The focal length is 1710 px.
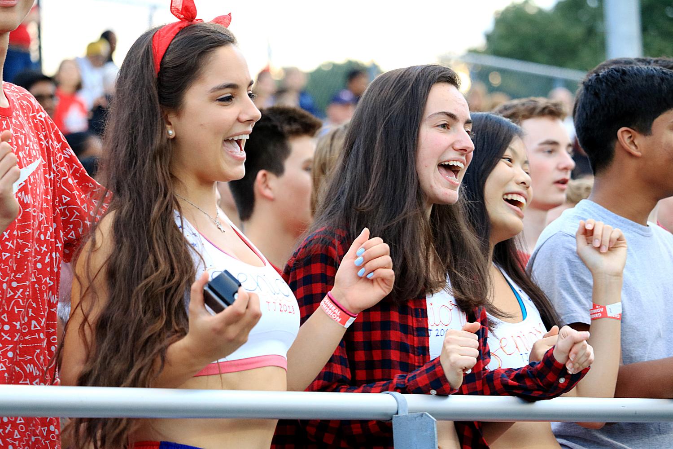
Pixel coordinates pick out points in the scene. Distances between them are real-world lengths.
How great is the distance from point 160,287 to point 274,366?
507mm

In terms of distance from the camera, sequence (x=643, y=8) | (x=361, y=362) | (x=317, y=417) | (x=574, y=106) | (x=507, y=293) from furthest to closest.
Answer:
(x=643, y=8), (x=574, y=106), (x=507, y=293), (x=361, y=362), (x=317, y=417)

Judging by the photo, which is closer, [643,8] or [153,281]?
[153,281]

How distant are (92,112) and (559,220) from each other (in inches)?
352

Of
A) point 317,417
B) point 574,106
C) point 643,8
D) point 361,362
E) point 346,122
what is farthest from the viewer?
point 643,8

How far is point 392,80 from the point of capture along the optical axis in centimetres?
610

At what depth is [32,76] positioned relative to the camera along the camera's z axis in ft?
41.4

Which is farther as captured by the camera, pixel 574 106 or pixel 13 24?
pixel 574 106

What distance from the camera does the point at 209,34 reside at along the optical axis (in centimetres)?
500

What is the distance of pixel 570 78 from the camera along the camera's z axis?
27.8 metres

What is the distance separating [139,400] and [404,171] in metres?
2.19

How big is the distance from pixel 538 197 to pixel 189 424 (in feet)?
18.5

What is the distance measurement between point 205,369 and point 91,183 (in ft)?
3.45

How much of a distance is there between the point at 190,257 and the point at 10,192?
2.26ft

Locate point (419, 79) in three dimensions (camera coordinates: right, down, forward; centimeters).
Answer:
(29, -51, 600)

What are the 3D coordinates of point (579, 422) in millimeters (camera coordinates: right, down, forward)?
(817, 666, 5742)

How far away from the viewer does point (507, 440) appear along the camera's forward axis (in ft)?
19.4

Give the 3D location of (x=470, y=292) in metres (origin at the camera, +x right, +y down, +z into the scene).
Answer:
(0.45, 0.23, 5.69)

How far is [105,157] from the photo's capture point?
4918 mm

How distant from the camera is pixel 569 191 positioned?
10.9 metres

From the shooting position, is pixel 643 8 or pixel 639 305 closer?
pixel 639 305

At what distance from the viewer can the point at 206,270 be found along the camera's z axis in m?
4.02

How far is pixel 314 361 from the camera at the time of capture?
4.98 m
